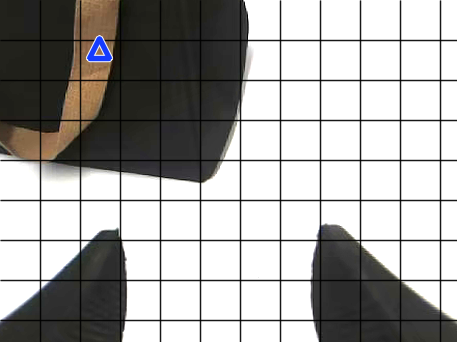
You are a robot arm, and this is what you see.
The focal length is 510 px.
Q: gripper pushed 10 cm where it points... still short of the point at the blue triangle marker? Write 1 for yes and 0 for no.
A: 1
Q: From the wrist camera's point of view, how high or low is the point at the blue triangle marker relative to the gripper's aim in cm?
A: Up by 0.4 cm
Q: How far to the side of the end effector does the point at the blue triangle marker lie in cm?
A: Left by 7.5 cm
